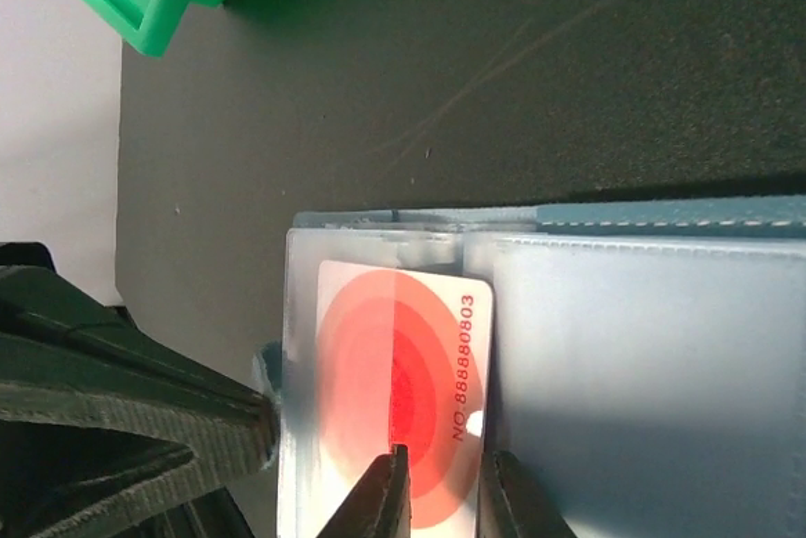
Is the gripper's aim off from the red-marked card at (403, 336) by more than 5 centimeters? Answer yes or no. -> No
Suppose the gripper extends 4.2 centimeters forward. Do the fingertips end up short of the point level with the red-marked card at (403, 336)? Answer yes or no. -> No
